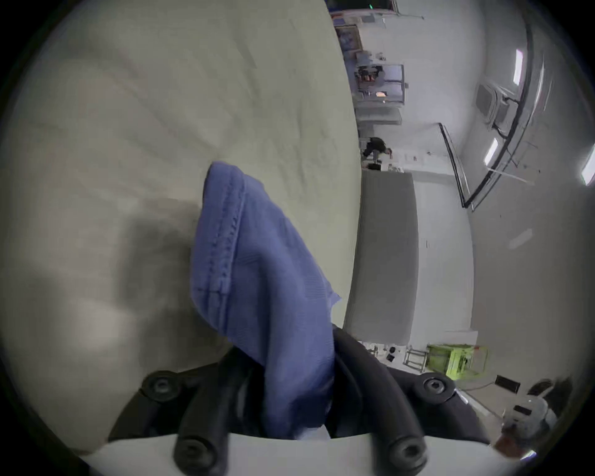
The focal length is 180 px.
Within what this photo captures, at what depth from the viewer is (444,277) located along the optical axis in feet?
16.635

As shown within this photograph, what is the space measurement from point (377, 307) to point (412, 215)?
0.763 m

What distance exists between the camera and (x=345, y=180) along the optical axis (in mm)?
689

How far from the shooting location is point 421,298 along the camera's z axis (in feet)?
16.925

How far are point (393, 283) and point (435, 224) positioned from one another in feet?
22.578

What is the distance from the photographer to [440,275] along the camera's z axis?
202.31 inches

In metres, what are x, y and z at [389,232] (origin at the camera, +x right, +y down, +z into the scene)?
(0.705, -0.046, 1.245)

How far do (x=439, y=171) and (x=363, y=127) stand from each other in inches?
155.88

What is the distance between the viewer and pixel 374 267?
1.183 meters

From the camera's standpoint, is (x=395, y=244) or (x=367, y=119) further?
(x=367, y=119)

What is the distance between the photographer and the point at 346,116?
0.696m

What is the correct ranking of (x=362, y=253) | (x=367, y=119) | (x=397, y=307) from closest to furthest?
(x=397, y=307) < (x=362, y=253) < (x=367, y=119)

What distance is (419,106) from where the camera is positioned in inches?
175.21

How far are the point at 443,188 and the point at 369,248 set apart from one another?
320.58 inches

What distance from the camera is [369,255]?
123.2cm

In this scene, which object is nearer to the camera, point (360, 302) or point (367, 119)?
point (360, 302)

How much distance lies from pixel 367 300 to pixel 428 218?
699.8 cm

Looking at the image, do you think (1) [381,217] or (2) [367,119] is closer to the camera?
(1) [381,217]

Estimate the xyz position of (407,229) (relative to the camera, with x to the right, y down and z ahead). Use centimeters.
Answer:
(84.7, -6.5, 119.8)

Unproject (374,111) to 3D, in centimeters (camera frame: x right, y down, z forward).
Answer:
(285.9, -473.9, 510.5)

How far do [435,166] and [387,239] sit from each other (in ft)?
25.957

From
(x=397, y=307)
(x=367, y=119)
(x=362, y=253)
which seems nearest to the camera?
(x=397, y=307)

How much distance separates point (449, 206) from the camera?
5762 millimetres
